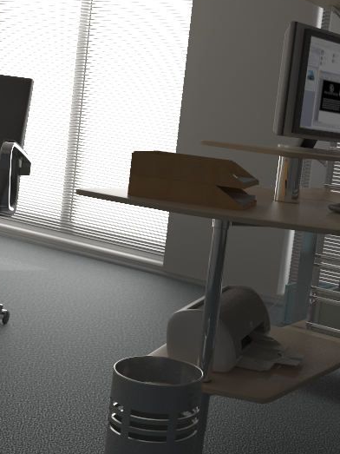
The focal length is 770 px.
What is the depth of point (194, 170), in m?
2.068
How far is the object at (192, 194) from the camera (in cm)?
210.4
